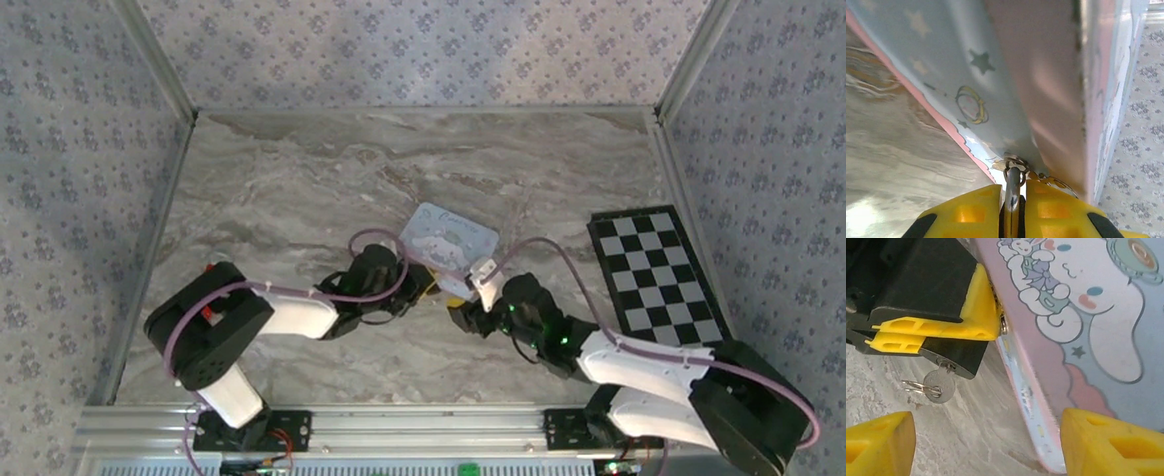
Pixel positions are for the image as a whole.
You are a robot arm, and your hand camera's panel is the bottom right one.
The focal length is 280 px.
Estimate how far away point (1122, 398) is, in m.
0.112
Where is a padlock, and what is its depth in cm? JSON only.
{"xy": [961, 355], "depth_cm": 14.3}
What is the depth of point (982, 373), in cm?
19.6
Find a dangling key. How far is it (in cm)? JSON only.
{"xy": [940, 385], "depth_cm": 13.8}
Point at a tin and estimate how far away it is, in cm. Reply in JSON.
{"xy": [1091, 311], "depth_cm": 13.5}
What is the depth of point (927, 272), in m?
0.123
